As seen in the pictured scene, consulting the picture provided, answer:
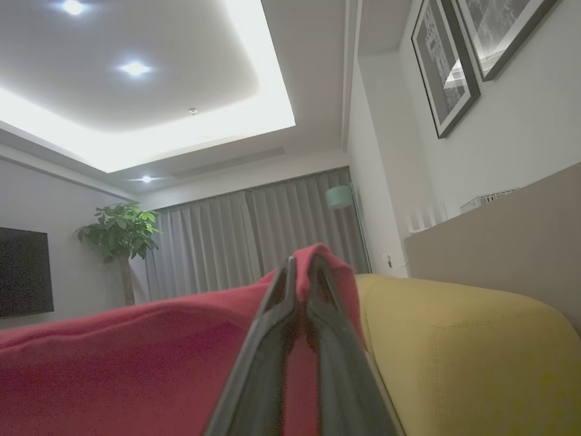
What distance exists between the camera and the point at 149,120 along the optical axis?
3038 millimetres

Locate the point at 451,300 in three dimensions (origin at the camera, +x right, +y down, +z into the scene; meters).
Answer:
(0.355, 0.182, 0.631)

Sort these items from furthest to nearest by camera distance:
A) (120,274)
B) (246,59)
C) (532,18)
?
1. (120,274)
2. (246,59)
3. (532,18)

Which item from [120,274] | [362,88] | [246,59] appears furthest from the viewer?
[120,274]

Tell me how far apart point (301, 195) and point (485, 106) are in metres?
2.893

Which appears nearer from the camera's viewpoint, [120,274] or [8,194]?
[8,194]

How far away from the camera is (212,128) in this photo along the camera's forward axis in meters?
3.298

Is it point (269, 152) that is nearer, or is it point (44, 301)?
point (44, 301)

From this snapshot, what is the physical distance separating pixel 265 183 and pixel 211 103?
1.365 m

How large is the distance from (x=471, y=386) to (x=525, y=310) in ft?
0.572

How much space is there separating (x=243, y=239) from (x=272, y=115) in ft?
5.305

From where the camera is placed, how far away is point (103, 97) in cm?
261.9

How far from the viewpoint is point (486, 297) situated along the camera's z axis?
0.583 m

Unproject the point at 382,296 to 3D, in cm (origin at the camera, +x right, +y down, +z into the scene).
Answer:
(36.3, 31.1, 115.2)

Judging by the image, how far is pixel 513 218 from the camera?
68.6 centimetres

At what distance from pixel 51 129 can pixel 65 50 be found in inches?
44.22

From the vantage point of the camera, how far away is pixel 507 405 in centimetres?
45.7

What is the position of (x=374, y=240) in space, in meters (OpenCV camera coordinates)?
(0.833, 0.227, 2.937)

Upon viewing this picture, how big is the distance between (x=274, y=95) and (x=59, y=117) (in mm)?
1956

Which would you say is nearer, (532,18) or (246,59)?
(532,18)

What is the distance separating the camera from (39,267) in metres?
2.553

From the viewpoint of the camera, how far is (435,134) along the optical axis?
168.9cm

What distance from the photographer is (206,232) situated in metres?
4.101
